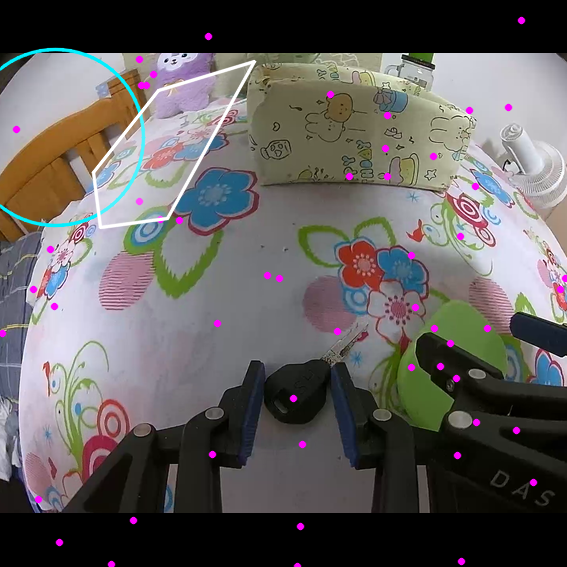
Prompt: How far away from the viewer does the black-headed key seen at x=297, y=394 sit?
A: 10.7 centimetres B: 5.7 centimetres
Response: A

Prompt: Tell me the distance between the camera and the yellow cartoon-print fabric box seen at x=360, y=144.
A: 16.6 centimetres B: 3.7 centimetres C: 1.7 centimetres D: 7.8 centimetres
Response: A

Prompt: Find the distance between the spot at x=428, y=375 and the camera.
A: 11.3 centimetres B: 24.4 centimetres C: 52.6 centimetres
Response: A

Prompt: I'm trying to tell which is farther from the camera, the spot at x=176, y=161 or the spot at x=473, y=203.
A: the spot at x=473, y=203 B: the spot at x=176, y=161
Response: B

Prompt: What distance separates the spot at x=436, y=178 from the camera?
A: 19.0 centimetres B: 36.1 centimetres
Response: A

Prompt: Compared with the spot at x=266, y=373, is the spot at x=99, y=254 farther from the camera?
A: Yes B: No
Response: A

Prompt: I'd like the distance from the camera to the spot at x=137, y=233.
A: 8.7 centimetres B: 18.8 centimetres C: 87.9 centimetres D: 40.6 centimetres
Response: B

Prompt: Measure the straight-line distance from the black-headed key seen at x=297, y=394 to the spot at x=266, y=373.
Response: 2.4 centimetres.

